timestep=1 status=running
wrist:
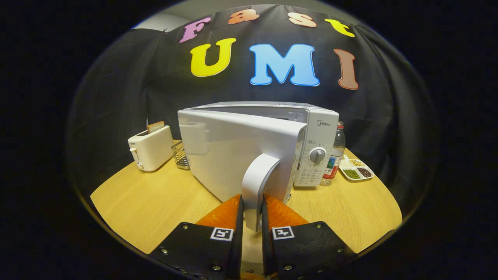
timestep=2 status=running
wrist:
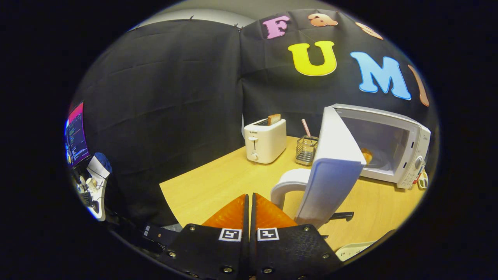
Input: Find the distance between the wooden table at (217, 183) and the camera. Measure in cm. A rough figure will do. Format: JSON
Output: {"result_cm": 41}
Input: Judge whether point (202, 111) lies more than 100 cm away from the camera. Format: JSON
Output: {"result": false}
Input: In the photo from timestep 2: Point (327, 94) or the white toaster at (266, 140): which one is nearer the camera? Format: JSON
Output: {"result": "white toaster at (266, 140)"}
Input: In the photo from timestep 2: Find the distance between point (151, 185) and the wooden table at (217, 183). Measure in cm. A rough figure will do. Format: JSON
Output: {"result_cm": 59}
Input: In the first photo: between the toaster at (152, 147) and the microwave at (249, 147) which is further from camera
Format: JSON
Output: {"result": "toaster"}
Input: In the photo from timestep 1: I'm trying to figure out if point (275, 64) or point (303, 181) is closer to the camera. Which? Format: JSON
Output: {"result": "point (303, 181)"}
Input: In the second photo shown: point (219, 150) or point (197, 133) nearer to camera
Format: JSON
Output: {"result": "point (197, 133)"}
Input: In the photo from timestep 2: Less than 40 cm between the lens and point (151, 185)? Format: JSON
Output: {"result": false}
